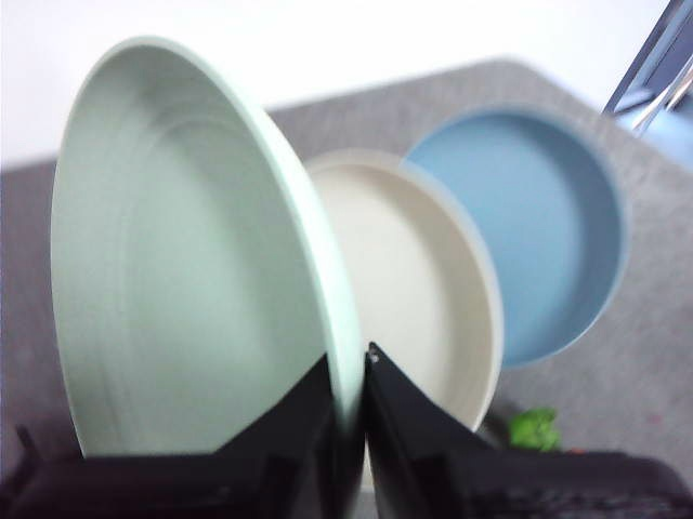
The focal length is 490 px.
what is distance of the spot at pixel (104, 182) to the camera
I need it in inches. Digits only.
7.8
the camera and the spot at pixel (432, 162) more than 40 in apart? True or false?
False.
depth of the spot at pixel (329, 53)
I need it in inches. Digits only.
25.6
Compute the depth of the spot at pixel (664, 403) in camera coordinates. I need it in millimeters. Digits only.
443
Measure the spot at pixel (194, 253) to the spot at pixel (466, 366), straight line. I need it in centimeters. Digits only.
15.9
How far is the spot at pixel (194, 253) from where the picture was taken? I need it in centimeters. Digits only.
18.6
